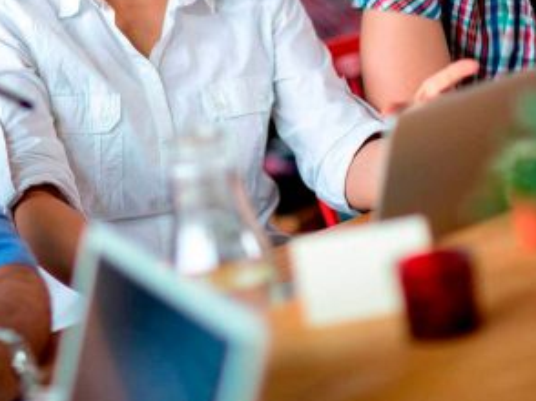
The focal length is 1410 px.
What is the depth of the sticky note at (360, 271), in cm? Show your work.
Edge pixels: (290, 265), (432, 244)
Real size ≈ 13.5 cm
Apparent size = √((432 − 290)² + (265 − 244)²) = 144 px
Distance from the camera = focal length × real size ÷ apparent size = 1410 × 13.5 ÷ 144 = 132.2 cm
